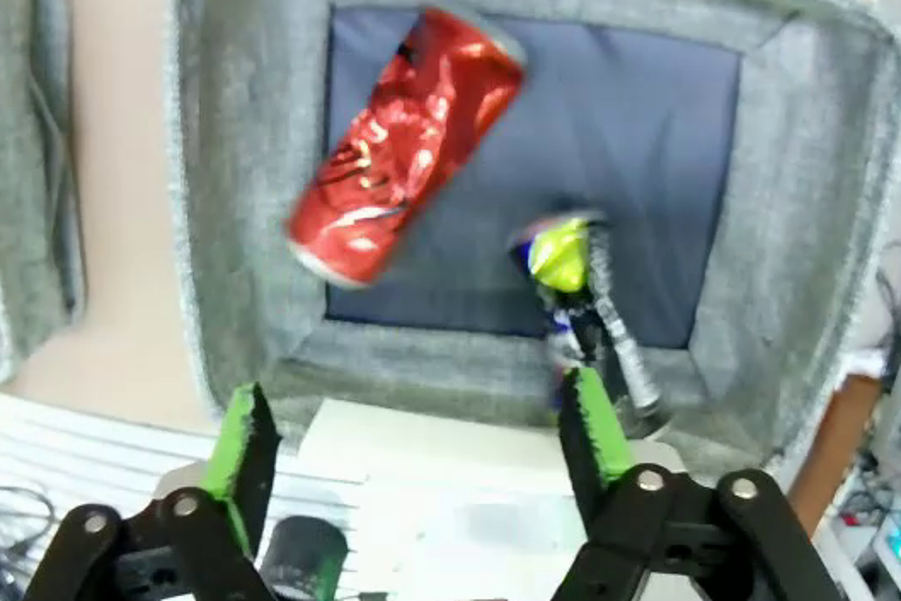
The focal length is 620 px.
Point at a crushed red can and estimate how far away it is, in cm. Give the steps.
Pixel: (453, 75)
Opposite edges: (356, 117), (449, 178)
Size in the image = √((449 - 356)² + (178 - 117)²) = 111 px
Actual size ≈ 4.4 cm
Distance = focal length × actual size / size in the image = 620 × 4.4 / 111 = 24.6 cm
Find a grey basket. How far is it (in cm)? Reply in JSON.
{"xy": [2, 14], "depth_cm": 24.3}
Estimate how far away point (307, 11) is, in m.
0.270
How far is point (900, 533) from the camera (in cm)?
105.2
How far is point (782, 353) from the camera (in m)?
0.254
